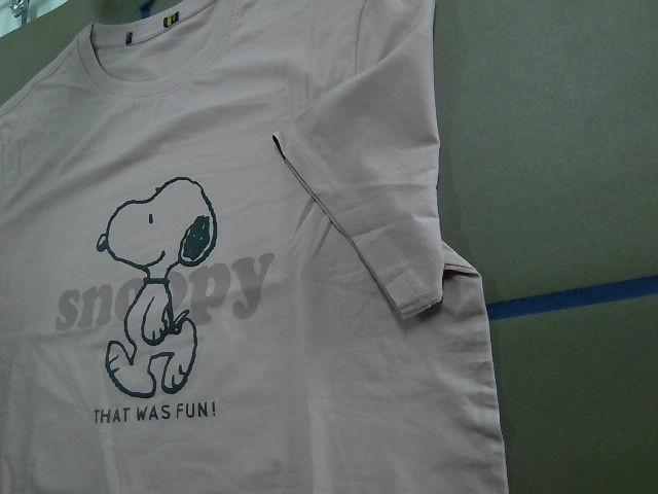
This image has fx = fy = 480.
Let me know the depth of point (290, 214).
approx. 0.35 m

Let me know the depth of point (154, 32).
approx. 0.45 m

Let me know the depth of point (573, 95).
approx. 0.29 m

Let me know the depth of point (531, 407).
approx. 0.26 m

Let me know the depth of point (491, 244).
approx. 0.29 m

Let me know the depth of point (135, 251).
approx. 0.39 m

